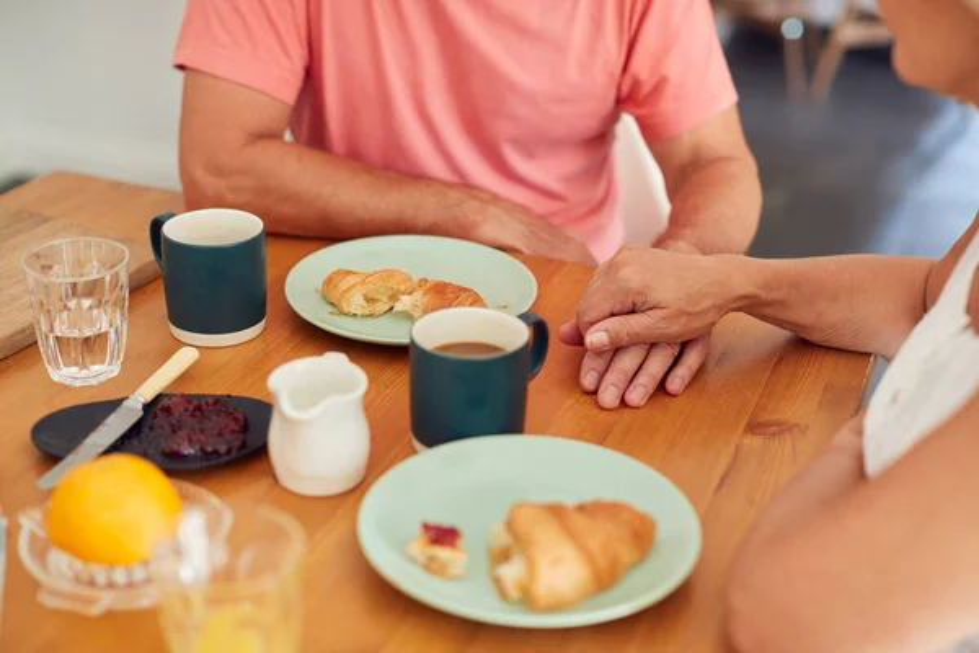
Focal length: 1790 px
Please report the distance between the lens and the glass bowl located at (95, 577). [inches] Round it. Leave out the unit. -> 42
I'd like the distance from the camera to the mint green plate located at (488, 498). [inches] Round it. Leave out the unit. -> 45
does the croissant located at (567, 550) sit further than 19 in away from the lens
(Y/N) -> Y
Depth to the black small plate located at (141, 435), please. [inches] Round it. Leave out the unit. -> 47
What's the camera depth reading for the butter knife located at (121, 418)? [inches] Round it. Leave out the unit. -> 47
